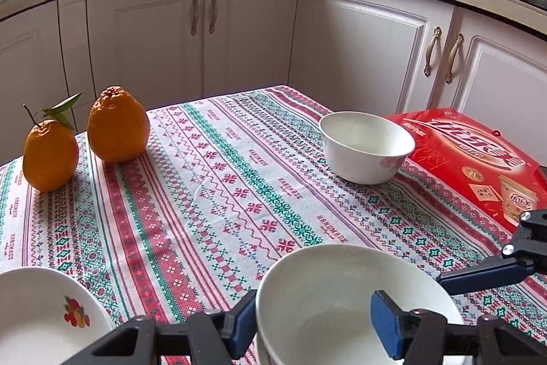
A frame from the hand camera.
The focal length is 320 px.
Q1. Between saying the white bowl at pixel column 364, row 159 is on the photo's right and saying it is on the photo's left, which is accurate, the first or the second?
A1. the first

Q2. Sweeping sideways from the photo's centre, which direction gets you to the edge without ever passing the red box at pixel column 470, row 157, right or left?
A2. left

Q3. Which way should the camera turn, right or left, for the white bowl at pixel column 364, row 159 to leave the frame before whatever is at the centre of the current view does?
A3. left

